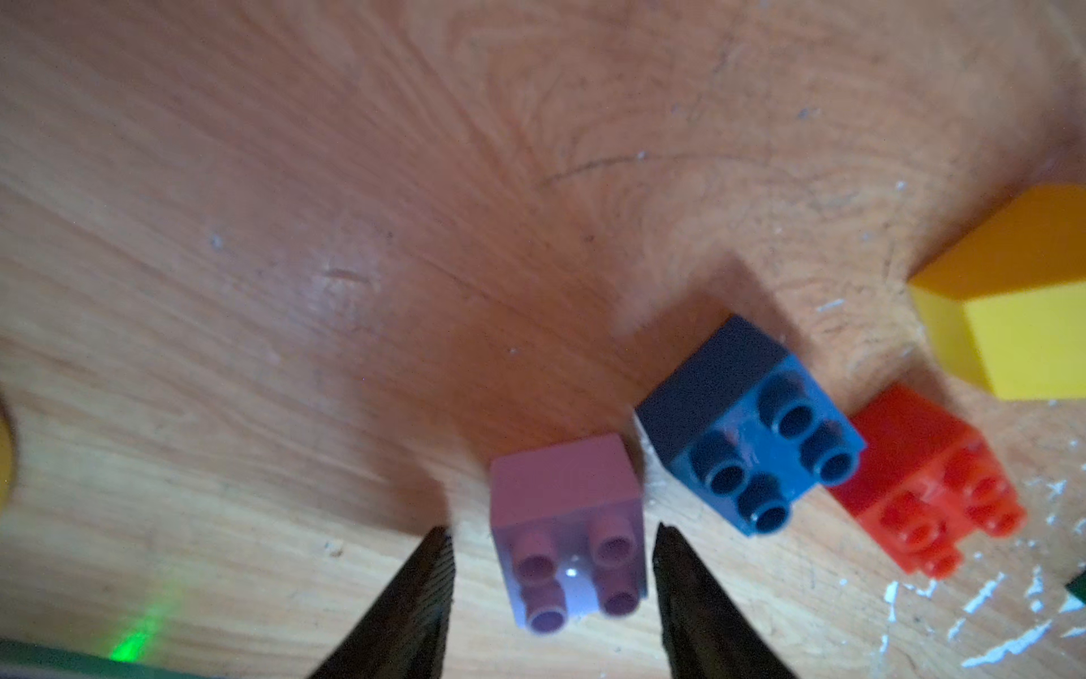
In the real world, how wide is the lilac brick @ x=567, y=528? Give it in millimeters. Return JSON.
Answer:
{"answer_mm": 30}
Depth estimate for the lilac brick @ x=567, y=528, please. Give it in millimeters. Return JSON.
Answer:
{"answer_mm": 76}
